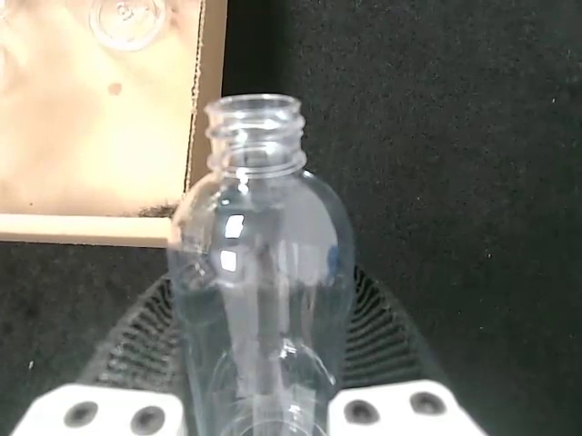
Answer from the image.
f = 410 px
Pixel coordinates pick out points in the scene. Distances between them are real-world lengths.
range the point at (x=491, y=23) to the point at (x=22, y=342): 26 cm
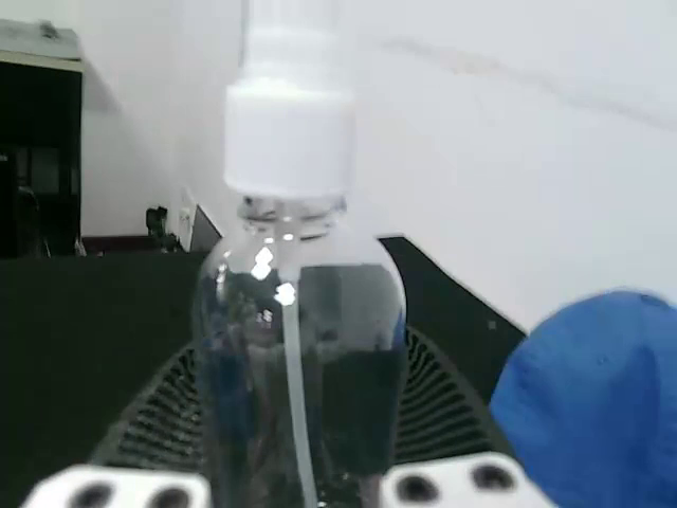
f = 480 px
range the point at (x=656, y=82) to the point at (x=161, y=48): 112 cm
